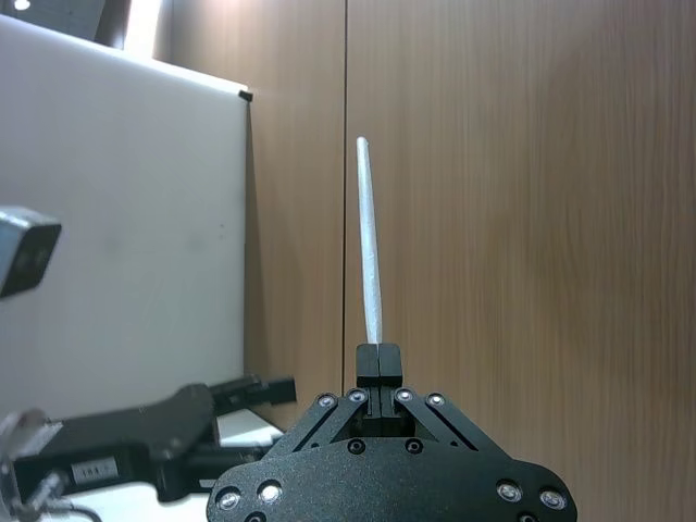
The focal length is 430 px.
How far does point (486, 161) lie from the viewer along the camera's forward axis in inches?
16.96

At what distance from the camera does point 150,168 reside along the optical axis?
0.759 m

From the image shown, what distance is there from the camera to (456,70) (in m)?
0.461

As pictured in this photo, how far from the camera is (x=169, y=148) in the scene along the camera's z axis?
779mm

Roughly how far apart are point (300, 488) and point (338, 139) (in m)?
0.575

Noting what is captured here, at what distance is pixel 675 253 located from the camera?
0.302 m

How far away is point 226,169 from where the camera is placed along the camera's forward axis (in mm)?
854

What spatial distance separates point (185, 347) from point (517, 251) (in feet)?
2.121

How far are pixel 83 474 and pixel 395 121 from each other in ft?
1.539

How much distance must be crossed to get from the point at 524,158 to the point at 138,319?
26.62 inches

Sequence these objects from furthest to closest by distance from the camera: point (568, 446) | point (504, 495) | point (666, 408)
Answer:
point (568, 446)
point (666, 408)
point (504, 495)

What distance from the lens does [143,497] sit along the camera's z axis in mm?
548

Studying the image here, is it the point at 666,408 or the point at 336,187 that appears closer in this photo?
the point at 666,408

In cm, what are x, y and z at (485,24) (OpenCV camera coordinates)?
(13.8, -24.1, 43.2)

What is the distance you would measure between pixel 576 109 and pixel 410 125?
0.658 ft

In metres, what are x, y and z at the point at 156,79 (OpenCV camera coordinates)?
(-0.348, -0.325, 0.761)

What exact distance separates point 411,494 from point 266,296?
0.733m

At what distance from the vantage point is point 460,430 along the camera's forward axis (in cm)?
13.5

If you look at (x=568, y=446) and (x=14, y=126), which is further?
(x=14, y=126)

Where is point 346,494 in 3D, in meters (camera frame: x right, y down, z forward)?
(-0.001, 0.056, 0.102)

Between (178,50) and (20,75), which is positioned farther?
(178,50)

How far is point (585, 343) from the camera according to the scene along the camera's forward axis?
0.352m

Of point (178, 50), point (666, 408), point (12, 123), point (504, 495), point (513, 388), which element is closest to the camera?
point (504, 495)
